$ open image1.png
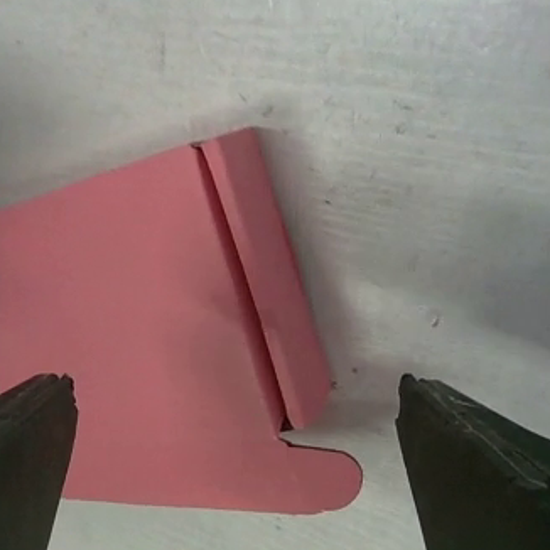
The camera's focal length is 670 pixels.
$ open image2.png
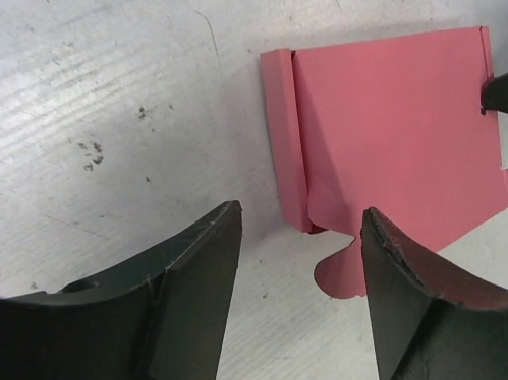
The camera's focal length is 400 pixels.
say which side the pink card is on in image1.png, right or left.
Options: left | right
left
